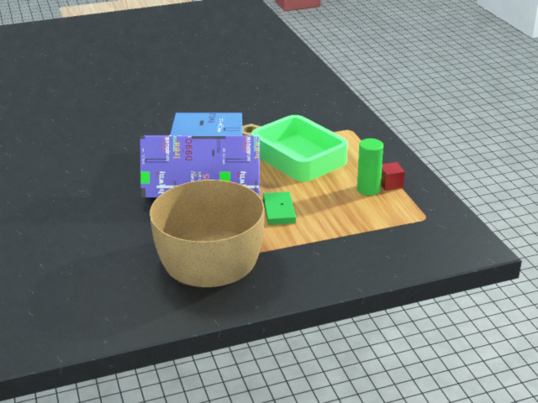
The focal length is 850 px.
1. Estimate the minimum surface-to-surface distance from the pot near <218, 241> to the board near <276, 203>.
around 0.038m
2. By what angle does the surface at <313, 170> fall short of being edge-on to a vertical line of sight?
around 0 degrees
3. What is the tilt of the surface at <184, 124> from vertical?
around 90 degrees
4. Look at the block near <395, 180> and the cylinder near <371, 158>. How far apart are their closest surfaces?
around 0.004m
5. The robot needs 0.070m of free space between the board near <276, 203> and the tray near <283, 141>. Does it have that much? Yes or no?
no
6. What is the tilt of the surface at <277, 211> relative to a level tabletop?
around 0 degrees
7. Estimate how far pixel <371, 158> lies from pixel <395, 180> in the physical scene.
around 0.058m
